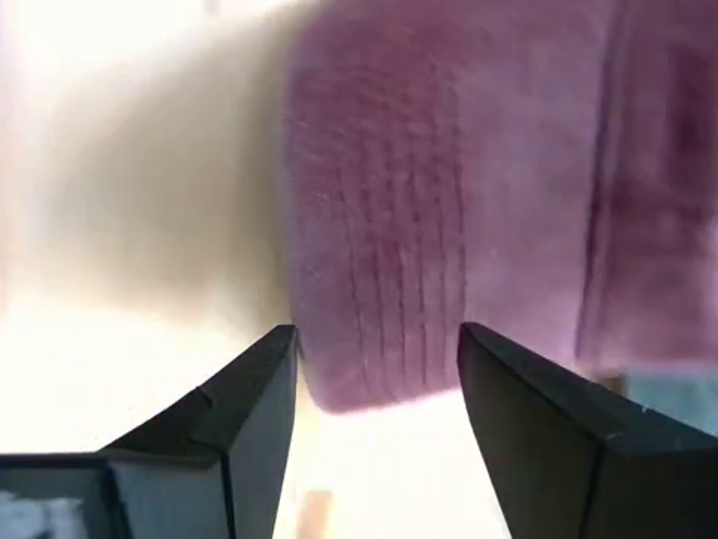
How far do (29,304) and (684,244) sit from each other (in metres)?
0.200

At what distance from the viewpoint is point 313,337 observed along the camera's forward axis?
13.5 cm

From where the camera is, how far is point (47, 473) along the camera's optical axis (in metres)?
0.033

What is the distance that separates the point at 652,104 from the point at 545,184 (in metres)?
0.048

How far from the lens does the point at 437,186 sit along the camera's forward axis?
0.135 meters

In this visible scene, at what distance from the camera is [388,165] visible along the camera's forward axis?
0.129 meters

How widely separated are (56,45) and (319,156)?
62 millimetres

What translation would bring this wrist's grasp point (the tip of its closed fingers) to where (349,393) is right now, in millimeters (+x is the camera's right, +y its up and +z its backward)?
(-10, -19, -34)

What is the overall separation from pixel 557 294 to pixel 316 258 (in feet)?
0.276

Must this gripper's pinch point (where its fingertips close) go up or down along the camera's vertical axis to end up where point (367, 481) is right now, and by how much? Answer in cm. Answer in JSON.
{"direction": "down", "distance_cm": 5.9}

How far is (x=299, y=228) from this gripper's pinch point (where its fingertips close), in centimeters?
4.0

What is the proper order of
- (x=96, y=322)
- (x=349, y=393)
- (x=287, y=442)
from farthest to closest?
1. (x=349, y=393)
2. (x=96, y=322)
3. (x=287, y=442)

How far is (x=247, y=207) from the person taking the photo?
0.421 feet

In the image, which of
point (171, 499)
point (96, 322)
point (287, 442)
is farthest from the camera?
point (96, 322)

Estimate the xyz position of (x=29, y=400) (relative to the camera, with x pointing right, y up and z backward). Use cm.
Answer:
(-8.2, -3.2, -11.7)

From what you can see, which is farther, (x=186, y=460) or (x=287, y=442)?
(x=287, y=442)

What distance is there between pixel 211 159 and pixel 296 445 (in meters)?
0.095

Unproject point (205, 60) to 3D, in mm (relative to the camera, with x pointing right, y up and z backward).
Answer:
(-36, 50, -113)

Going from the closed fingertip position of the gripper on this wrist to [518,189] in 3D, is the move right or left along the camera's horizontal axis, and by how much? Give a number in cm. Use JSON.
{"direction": "right", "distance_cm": 4.1}

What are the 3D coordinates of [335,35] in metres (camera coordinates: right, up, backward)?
(-0.006, 0.059, -0.120)

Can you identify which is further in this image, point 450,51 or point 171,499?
point 450,51

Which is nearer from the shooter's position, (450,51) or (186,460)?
(186,460)

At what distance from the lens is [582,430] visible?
2.51 inches

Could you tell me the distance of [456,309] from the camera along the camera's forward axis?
0.146 metres

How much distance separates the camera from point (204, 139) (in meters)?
0.118

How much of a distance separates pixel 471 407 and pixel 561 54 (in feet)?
0.357

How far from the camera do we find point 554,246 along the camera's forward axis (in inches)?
6.22
